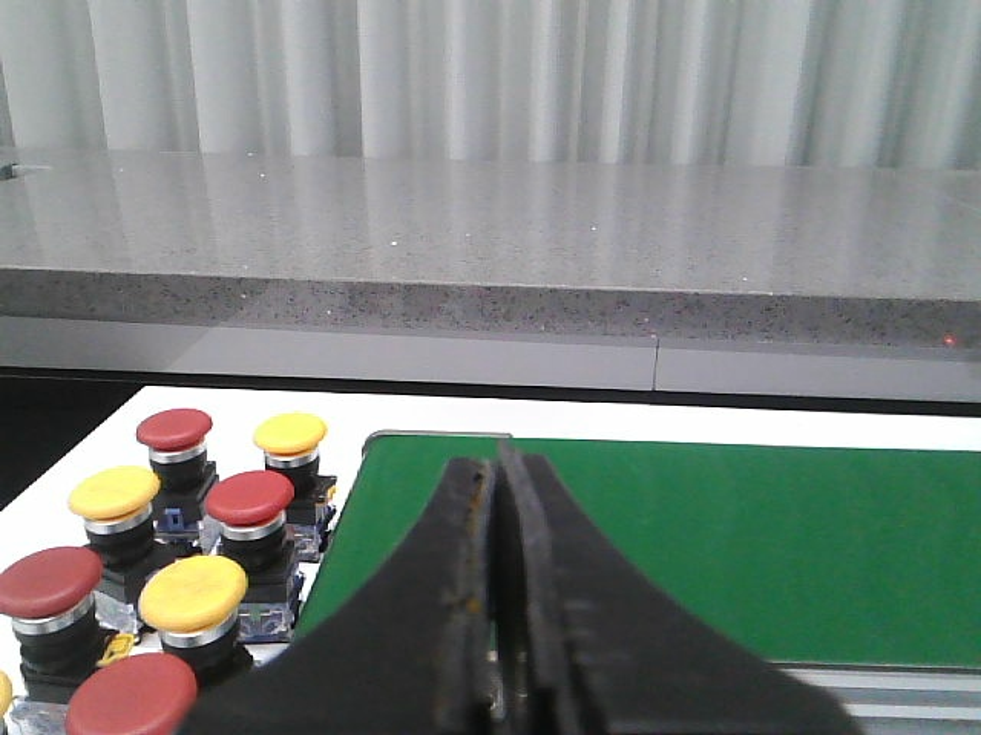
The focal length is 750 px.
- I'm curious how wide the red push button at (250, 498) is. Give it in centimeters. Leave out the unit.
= 4
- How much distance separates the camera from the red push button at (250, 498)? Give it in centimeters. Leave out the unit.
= 34
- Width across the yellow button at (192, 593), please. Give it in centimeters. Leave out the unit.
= 4
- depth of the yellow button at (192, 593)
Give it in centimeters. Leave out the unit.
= 29
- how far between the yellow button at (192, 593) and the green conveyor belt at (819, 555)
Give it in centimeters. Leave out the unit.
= 25
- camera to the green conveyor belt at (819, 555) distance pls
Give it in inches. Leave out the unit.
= 12
